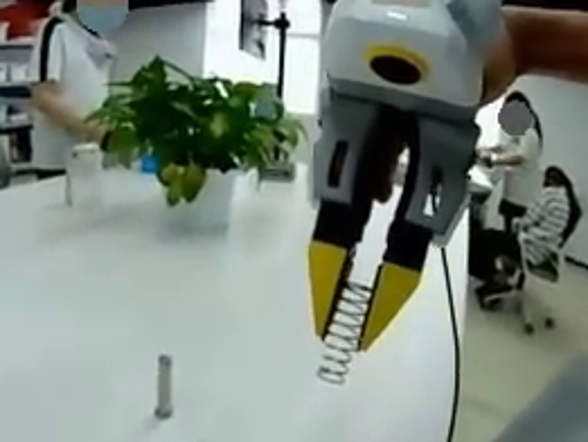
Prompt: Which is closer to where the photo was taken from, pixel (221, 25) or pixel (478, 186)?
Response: Pixel (478, 186) is closer to the camera.

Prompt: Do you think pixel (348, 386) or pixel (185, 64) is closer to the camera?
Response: The closer one is pixel (348, 386).

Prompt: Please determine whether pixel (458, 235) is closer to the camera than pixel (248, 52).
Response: yes

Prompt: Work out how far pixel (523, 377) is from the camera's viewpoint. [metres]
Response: I'd estimate 2.23 m.

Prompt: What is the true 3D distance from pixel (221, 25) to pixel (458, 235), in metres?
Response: I'd say 5.62 m.

